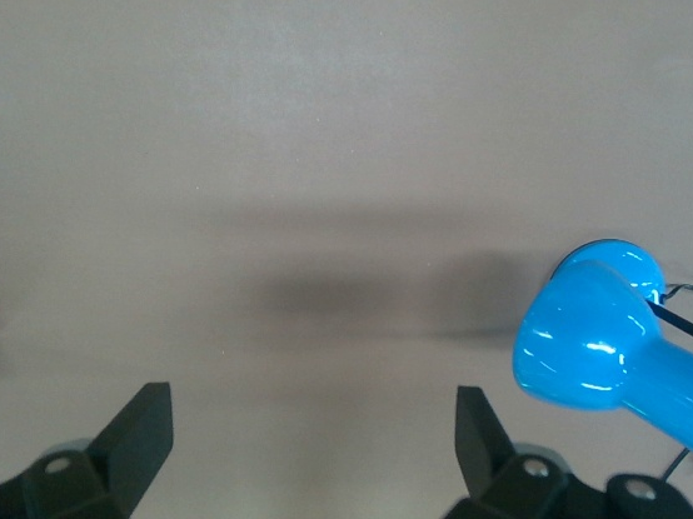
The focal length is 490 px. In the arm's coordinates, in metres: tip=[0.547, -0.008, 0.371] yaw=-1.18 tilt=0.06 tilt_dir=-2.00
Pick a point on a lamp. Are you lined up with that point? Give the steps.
Lamp: pixel (593, 350)
Spot straight below the gripper: (323, 220)
Gap right in the picture ≈ 0.181 m
Gap up in the picture ≈ -0.053 m
Picture right, in the arm's axes = (cos(yaw), sin(yaw)) = (cos(-1.18), sin(-1.18)) = (0.381, -0.925)
Picture up, in the arm's axes = (-sin(yaw), cos(yaw)) = (0.925, 0.381)
Move = gap right × picture right + gap up × picture up = 0.181 × (0.381, -0.925) + (-0.053) × (0.925, 0.381) = (0.020, -0.188) m
Goal = tip + move = (0.547, -0.008) + (0.020, -0.188) = (0.567, -0.196) m
Distance to move = √(0.020² + (-0.188)²) = 0.189 m
Lined up (within 0.02 m)? 0.189 ≥ 0.02, so no
